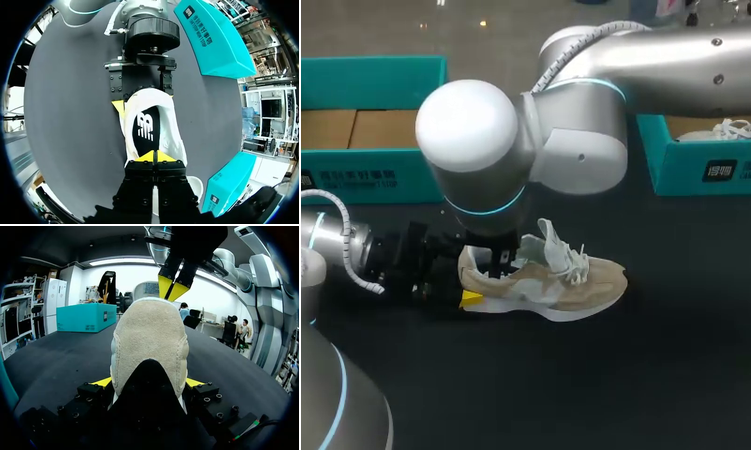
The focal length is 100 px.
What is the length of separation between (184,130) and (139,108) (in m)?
0.173

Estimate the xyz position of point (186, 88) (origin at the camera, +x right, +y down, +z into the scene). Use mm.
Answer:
(87, -77, 262)

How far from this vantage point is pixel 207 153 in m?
0.299

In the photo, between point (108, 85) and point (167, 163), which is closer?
point (167, 163)

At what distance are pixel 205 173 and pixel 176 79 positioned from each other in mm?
362

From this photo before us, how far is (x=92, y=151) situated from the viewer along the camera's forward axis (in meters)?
0.186

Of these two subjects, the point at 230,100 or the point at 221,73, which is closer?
the point at 221,73

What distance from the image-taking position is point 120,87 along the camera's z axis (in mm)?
149

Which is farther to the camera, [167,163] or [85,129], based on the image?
[85,129]

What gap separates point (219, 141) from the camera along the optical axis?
0.321 meters

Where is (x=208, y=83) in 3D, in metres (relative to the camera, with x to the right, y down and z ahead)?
(0.179, -0.107, 0.292)

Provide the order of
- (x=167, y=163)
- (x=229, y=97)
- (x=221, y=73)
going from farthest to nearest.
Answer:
1. (x=229, y=97)
2. (x=221, y=73)
3. (x=167, y=163)

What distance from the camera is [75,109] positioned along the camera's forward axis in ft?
0.564

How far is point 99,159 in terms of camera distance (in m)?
0.191

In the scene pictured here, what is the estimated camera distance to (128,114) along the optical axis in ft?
0.451

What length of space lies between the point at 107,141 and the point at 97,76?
0.155 m

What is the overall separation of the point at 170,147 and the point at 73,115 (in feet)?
0.750

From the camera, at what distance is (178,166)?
0.079 meters

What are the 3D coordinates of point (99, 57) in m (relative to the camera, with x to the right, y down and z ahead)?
(-0.141, -0.143, 0.185)

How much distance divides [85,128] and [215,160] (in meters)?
0.464

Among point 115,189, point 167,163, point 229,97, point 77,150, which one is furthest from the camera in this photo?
point 229,97

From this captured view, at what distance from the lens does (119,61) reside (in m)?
0.136

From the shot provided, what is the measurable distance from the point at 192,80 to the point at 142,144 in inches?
8.86
